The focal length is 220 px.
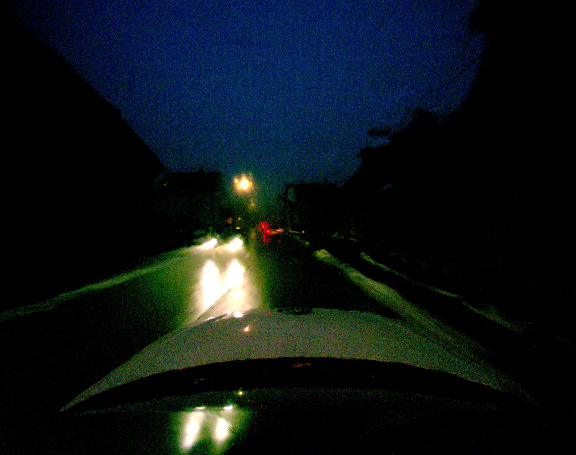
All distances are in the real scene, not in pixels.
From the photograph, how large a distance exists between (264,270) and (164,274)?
323 centimetres

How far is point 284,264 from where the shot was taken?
8.93 m

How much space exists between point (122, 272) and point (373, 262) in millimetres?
9147

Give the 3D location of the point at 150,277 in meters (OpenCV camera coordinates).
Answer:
(-4.38, 1.57, 6.67)

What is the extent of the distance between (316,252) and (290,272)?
418 cm

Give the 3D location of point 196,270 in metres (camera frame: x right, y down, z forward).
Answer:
(-3.41, 1.55, 7.72)

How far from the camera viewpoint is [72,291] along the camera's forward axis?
504 centimetres

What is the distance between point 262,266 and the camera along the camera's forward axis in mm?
8341

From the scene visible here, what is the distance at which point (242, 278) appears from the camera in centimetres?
654

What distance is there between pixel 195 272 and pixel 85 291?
2.71m

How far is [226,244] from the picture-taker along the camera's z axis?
12.1m

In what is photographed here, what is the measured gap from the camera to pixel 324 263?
8899 millimetres

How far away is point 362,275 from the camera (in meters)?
6.52

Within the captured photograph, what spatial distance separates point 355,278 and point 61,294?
7209mm

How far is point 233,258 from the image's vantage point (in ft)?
33.5

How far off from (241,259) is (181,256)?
3.24 meters

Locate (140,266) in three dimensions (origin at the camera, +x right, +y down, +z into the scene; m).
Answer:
(-5.50, 1.46, 7.82)

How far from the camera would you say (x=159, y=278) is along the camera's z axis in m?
6.49
